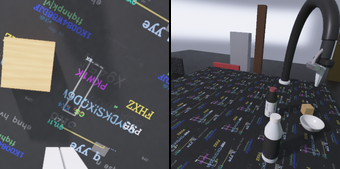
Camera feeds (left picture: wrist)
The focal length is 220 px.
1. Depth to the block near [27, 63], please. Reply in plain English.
The camera is 181 mm from the block near [27, 63].
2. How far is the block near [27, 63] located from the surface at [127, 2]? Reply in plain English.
Approximately 124 mm.
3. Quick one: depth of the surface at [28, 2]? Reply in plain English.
Somewhere near 212 mm.
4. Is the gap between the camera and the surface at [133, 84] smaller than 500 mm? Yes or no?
yes
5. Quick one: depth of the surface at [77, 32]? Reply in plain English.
Around 228 mm.
